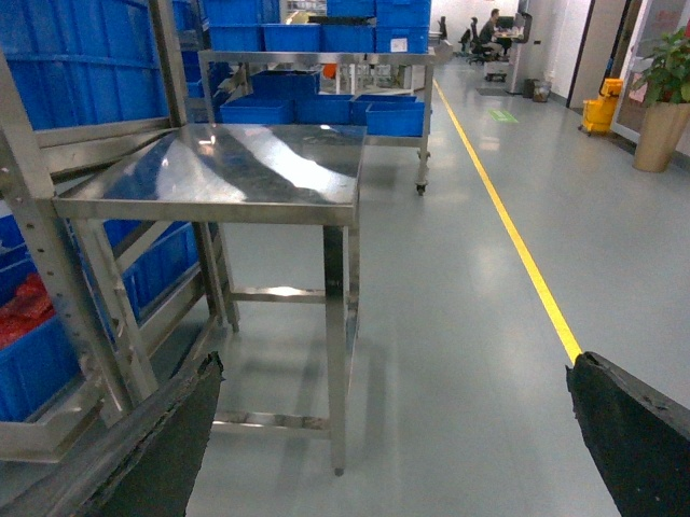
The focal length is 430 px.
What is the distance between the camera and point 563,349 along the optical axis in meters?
1.589

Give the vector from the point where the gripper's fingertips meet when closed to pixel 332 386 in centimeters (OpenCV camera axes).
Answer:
(-5.0, 23.9, 86.1)

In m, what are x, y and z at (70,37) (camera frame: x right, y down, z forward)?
(-0.612, -0.508, 0.942)

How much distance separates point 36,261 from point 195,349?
0.754 m

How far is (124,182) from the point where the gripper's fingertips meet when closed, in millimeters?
886

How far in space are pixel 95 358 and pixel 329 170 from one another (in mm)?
634

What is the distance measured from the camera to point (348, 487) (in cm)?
111.9

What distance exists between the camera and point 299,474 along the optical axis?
3.784 feet

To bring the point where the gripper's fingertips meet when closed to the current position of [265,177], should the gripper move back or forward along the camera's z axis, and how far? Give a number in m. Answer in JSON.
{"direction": "forward", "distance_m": 0.774}

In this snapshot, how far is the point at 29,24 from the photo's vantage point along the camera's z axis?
93.2 cm

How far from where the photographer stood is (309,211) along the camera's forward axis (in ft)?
2.439

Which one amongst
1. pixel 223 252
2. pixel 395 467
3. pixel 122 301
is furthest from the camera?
pixel 223 252

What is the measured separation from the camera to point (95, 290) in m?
0.906

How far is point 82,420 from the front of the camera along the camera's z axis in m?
0.951

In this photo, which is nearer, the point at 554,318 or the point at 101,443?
the point at 101,443

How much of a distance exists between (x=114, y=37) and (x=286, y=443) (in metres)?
1.157

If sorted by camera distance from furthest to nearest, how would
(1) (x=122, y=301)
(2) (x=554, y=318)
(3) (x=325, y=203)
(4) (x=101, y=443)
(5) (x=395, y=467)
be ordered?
(2) (x=554, y=318), (5) (x=395, y=467), (1) (x=122, y=301), (3) (x=325, y=203), (4) (x=101, y=443)

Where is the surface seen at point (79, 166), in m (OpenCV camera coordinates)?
(-0.531, -0.201, 0.842)

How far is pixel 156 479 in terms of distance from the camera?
7.2cm

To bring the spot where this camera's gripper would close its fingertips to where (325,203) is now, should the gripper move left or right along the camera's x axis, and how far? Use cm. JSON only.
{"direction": "left", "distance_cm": 5.4}

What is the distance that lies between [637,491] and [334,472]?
46.70 inches

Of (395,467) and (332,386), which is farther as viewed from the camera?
(395,467)

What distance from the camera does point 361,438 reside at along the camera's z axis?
1252mm

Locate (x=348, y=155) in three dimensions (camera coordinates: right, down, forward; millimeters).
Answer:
(-6, -264, 1009)

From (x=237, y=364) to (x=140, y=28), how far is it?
1.065 metres

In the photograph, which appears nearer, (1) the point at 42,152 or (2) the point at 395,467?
(1) the point at 42,152

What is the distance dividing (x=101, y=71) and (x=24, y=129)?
0.418 m
